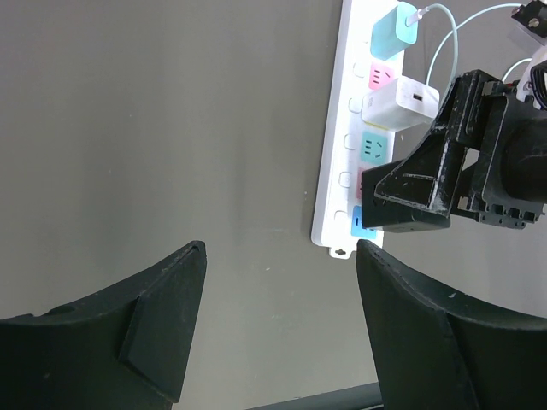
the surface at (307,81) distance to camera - 0.38 m
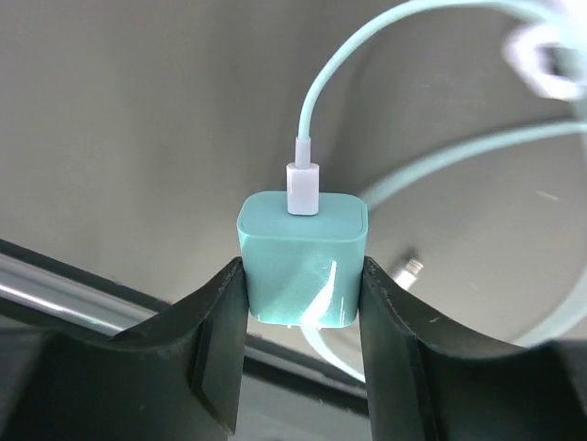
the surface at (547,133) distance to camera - 0.13 m
